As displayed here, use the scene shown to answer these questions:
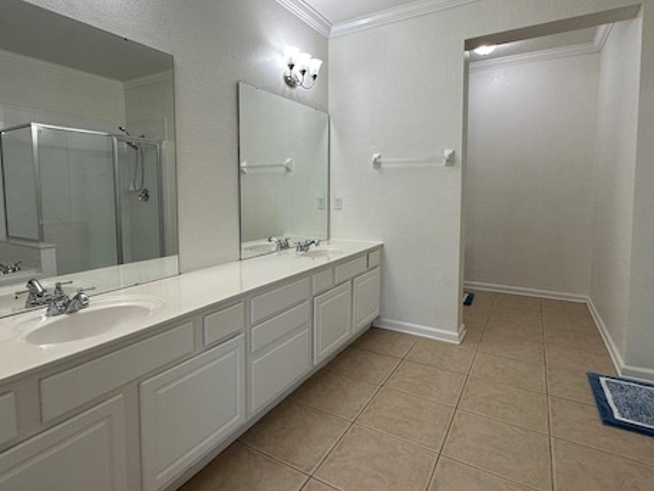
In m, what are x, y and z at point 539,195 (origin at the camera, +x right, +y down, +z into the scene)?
(2.28, -0.56, 4.09)

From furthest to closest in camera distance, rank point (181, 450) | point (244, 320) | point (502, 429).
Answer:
point (502, 429)
point (244, 320)
point (181, 450)

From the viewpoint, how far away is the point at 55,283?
1427 millimetres

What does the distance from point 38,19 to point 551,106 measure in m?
4.39

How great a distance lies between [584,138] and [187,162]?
3912 mm

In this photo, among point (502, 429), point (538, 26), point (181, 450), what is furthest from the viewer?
point (538, 26)

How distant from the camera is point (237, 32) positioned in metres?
2.12

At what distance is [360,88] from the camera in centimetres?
300

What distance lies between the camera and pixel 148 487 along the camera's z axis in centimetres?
127

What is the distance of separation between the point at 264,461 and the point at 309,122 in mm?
2315

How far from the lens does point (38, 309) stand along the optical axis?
1322mm

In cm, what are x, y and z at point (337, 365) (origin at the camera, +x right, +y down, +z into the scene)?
(6, 82, 263)

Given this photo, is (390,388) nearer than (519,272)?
Yes

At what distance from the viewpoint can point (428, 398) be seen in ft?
7.41

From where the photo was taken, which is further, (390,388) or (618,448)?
(390,388)

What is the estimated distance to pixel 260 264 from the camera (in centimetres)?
220

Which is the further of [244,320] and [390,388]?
[390,388]

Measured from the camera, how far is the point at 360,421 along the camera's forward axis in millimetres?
2033

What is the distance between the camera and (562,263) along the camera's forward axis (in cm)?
409

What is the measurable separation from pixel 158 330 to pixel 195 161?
1.05 m

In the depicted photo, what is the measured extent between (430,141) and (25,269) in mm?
2602

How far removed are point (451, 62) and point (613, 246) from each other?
6.14 feet

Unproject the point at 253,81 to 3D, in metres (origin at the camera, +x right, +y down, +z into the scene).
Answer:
(-0.50, -1.10, 2.29)
